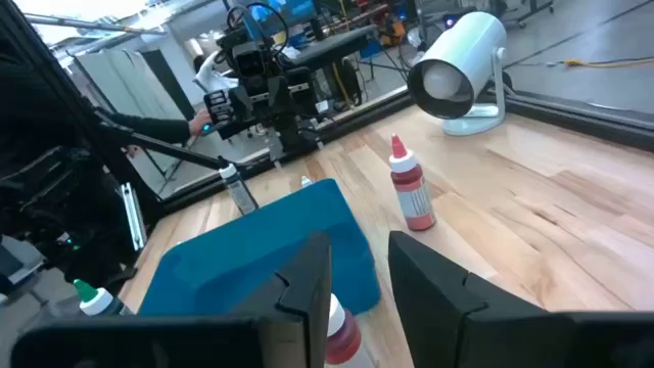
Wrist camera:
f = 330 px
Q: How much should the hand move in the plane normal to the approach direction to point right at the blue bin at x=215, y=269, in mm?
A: left by 173, down by 220
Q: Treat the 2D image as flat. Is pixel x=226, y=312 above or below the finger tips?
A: below
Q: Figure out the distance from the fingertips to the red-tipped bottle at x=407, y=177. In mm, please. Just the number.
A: 263
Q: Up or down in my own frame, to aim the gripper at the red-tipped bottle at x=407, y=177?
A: down
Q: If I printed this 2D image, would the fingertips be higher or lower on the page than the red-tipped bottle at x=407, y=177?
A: lower
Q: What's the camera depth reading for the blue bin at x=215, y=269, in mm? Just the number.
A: 469
